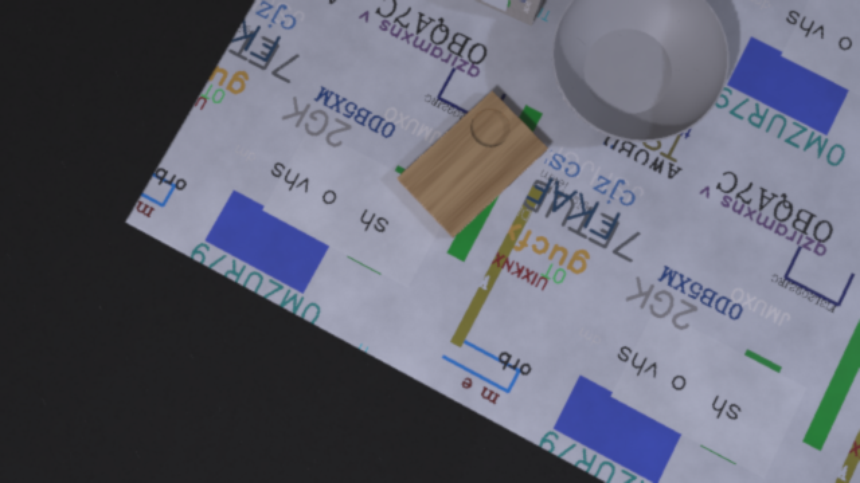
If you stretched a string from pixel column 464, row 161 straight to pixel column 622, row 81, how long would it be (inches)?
7 inches
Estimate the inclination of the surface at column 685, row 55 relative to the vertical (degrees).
53°
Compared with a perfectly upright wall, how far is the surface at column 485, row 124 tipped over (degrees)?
90°
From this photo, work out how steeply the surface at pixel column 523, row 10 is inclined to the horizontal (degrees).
90°
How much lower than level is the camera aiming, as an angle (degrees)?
84°
